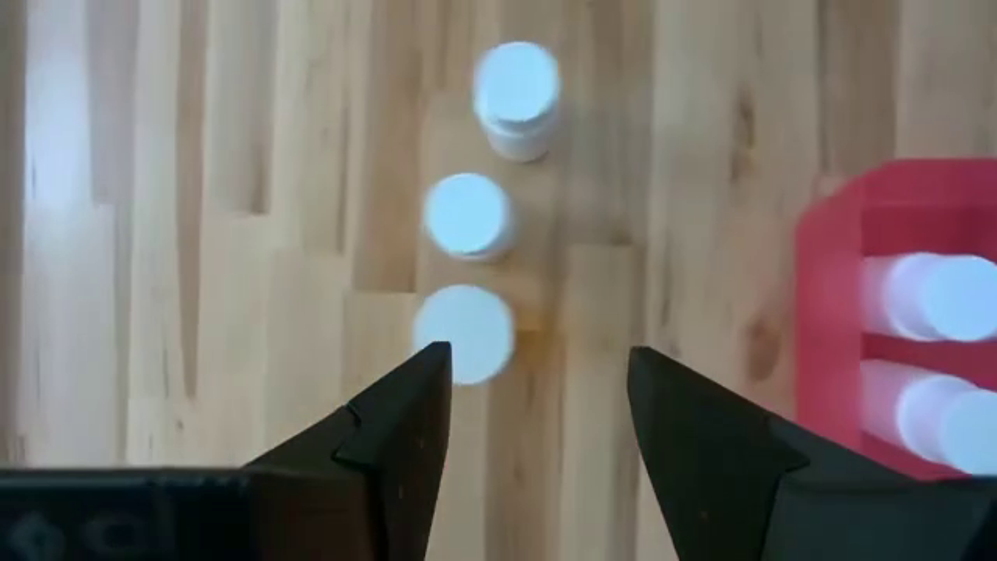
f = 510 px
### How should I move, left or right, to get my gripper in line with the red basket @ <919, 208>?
Right.

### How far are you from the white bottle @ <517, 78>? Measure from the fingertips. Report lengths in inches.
6 in.

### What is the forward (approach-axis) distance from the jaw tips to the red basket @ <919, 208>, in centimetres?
18 cm.

